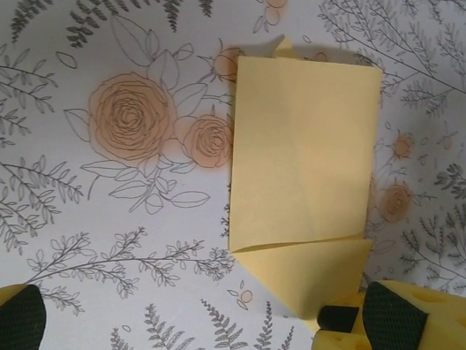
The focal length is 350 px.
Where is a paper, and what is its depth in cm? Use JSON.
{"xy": [305, 115], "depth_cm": 19.3}
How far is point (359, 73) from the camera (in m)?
0.204
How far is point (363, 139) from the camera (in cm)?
21.2
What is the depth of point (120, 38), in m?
0.150
